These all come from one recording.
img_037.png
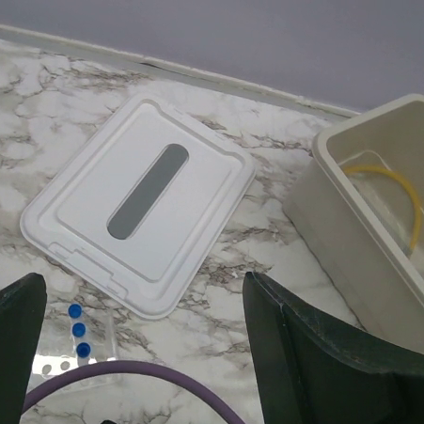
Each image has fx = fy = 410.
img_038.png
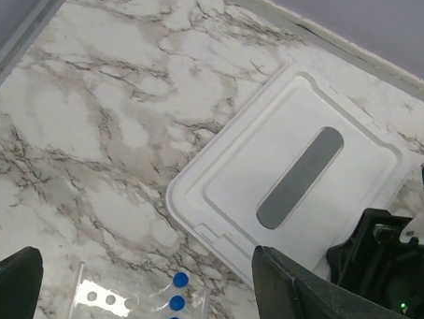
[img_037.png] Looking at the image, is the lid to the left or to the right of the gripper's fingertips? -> left
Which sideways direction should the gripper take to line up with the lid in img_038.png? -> right
